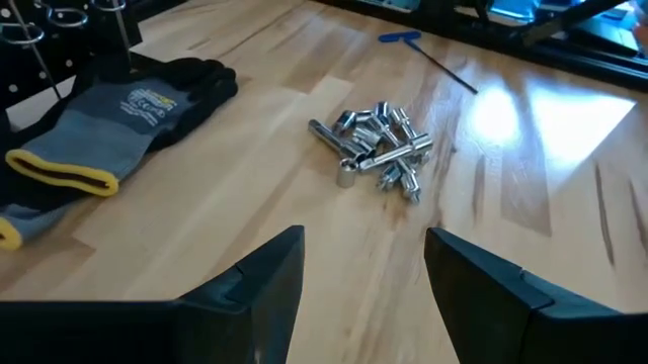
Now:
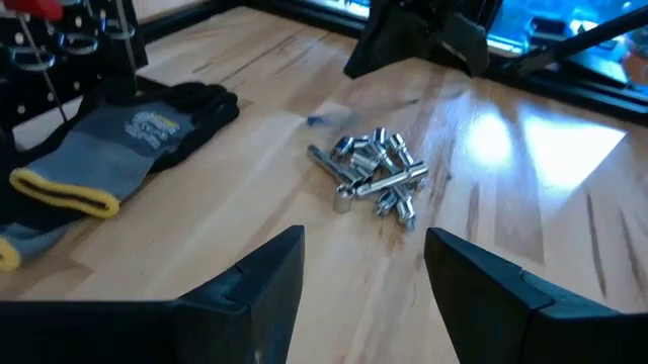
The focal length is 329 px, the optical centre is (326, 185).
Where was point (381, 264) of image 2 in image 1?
[385, 238]
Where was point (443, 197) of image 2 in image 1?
[448, 170]
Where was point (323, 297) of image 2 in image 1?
[328, 271]
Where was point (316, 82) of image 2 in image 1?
[316, 57]
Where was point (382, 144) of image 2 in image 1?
[385, 117]
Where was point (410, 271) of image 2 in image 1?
[415, 244]
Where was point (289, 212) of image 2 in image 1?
[291, 189]
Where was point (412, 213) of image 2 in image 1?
[417, 187]
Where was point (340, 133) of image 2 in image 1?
[342, 108]
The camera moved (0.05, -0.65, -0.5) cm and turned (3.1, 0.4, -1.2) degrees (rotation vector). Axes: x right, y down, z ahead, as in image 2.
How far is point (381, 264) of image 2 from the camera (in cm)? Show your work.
In image 1: (385, 238)
Lens distortion: small
Without the rotation = (385, 238) rotated by (-3.1, -0.4, 1.2) degrees = (382, 258)
Shift in y = 258 - 264 = -6 px, too small to triangulate
Estimated depth ≈ 25.7 cm
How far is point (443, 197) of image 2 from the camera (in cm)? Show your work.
In image 1: (448, 170)
Lens distortion: small
Without the rotation = (448, 170) rotated by (-3.1, -0.4, 1.2) degrees = (445, 190)
Shift in y = 190 - 197 = -7 px, too small to triangulate
Estimated depth ≈ 32.1 cm
